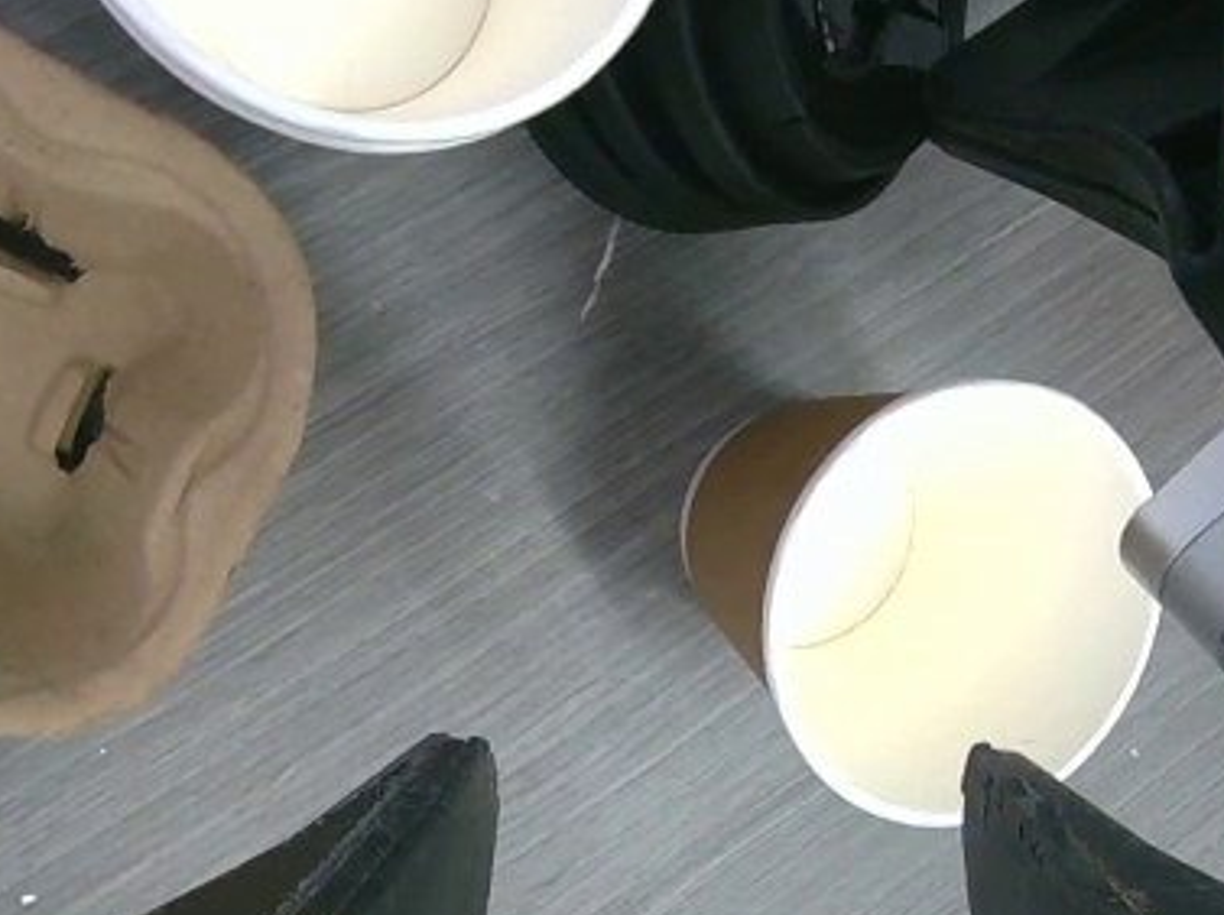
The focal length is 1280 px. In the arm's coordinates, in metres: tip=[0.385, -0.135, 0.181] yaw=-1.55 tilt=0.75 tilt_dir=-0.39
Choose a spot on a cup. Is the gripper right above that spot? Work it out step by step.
Cup: at (904, 562)
Going straight down, the gripper lands at: (487, 548)
Gap right in the image ≈ 0.106 m
Gap up in the image ≈ -0.009 m
Image right, in the arm's axes = (cos(yaw), sin(yaw)) = (cos(-1.55), sin(-1.55)) = (0.021, -1.000)
Image up, in the arm's axes = (-sin(yaw), cos(yaw)) = (1.000, 0.021)
Move = gap right * image right + gap up * image up = 0.106 * (0.021, -1.000) + (-0.009) * (1.000, 0.021) = (-0.007, -0.106) m
Goal = tip + move = (0.385, -0.135) + (-0.007, -0.106) = (0.378, -0.241) m
Length of the move = sqrt((-0.007)^2 + (-0.106)^2) = 0.106 m
Lined up (within 0.02 m)? 0.106 >= 0.02, so no
